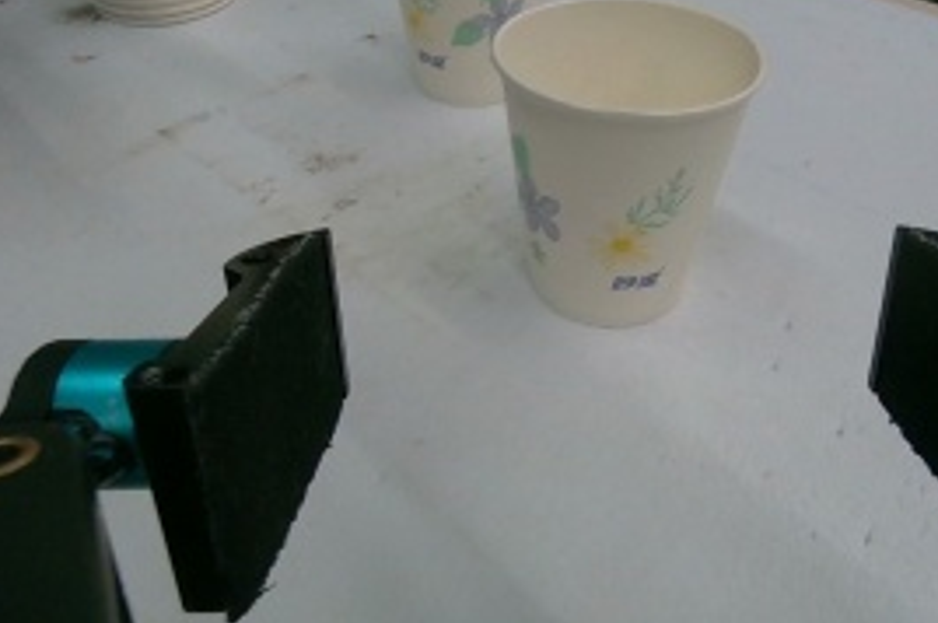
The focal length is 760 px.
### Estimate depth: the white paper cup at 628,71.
~23.5 centimetres

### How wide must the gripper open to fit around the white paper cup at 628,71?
~5.7 centimetres

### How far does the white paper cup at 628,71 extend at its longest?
~9.7 centimetres

